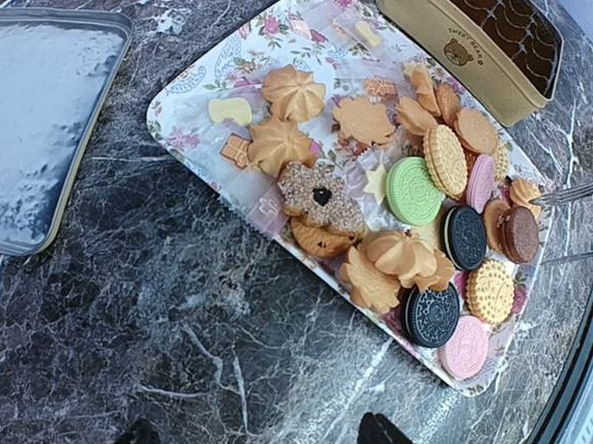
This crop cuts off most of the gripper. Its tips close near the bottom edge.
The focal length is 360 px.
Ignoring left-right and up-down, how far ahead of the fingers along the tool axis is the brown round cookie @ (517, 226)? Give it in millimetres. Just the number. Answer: 139
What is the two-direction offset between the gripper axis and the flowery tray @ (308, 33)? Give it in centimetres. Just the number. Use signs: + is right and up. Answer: 3.9, 14.1
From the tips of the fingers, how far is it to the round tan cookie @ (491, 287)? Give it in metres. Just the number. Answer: 0.211
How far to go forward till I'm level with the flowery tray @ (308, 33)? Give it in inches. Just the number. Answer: 8.8
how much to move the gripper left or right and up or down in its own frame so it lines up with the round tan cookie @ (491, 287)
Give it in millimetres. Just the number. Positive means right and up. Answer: 168, -27
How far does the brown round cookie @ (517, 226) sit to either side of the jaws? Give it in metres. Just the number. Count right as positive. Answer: 0.193
